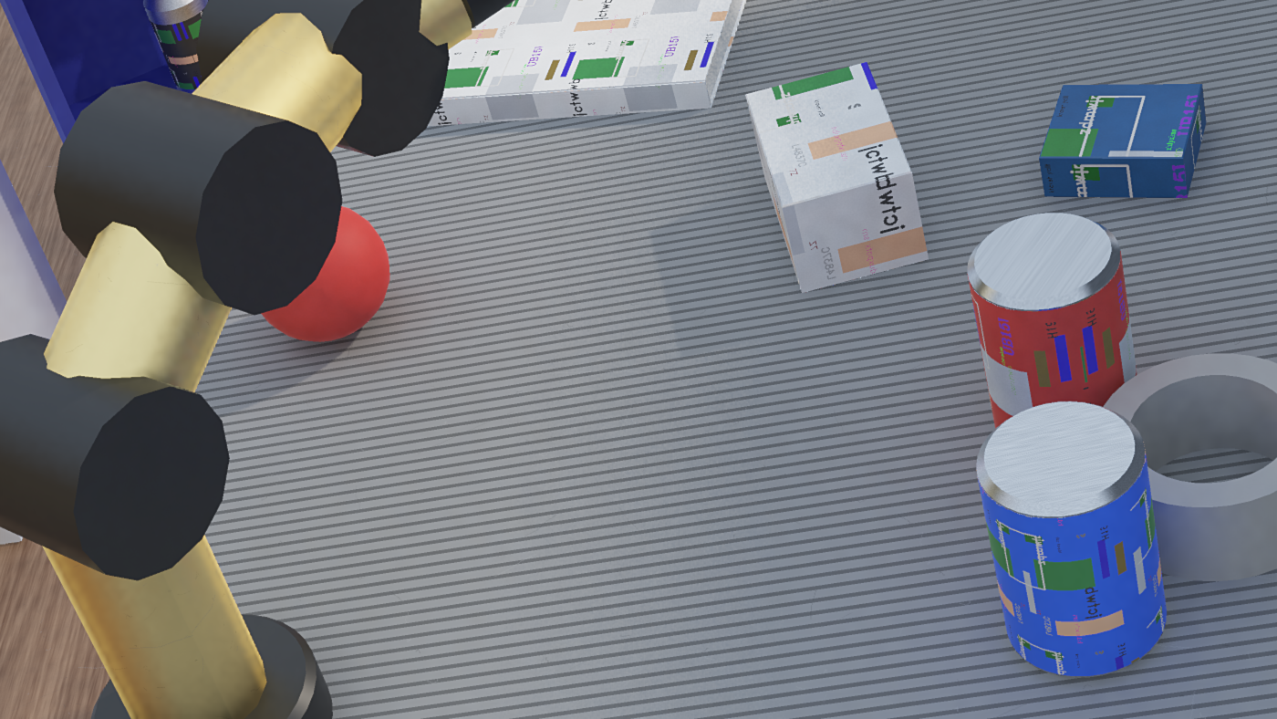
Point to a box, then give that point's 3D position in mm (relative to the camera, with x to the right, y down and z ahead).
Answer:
(1124, 140), at (272, -122, 1408)

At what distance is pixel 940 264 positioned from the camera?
1407 mm

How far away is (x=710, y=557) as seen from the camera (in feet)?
4.154

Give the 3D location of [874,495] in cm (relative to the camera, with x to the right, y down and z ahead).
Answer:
(11.9, 6.9, 127.4)

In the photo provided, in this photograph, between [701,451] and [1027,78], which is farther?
[1027,78]

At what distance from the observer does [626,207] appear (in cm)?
151.8

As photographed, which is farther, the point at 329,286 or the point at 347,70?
the point at 329,286

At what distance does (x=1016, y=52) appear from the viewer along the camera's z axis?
1551 mm

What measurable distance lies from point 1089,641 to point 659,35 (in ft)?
2.050

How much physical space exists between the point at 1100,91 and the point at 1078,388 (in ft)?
0.948

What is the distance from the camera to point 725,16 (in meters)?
1.620

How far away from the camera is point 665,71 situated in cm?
158.6

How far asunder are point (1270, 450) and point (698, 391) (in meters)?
0.311

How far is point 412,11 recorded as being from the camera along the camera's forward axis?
1269 mm

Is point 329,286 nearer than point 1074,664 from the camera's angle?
No

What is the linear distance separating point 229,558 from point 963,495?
1.295ft

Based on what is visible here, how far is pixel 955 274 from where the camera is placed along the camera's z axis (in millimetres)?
1397

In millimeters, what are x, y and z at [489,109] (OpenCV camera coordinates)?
(-96, -161, 1618)
